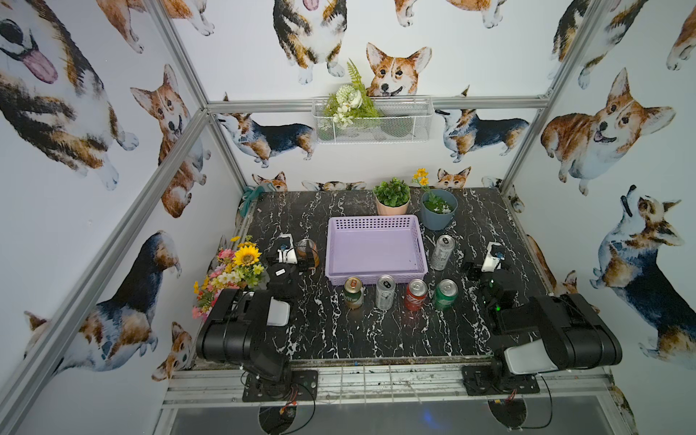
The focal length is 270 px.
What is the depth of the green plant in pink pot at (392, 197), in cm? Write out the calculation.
Edge pixels: (375, 201), (410, 193)
Physical size ~ 13.8 cm
Size in the image = sqrt((410 - 375)**2 + (201 - 193)**2) = 36 px
Depth = focal length * physical size / size in the image = 270 * 13.8 / 36 = 103.5 cm
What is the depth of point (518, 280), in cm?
96.1
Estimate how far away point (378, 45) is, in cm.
83.2
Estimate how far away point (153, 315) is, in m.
0.703
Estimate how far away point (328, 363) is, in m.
0.812
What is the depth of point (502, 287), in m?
0.688
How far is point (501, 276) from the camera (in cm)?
71.1
